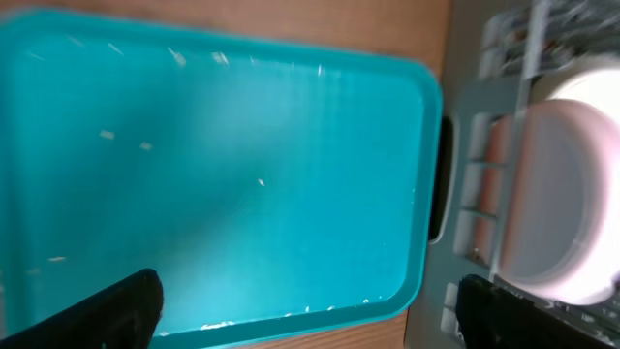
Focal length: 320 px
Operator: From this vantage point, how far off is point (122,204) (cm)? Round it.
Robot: Roughly 28 cm
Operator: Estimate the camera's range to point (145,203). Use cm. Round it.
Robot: Roughly 28 cm
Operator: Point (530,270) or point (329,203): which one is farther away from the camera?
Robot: Point (329,203)
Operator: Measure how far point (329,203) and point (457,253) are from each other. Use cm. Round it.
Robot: Roughly 15 cm
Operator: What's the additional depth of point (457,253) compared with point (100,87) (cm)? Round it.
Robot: Roughly 9 cm
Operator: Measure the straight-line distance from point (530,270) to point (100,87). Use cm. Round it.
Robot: Roughly 40 cm
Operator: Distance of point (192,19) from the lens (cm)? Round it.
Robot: Roughly 28 cm
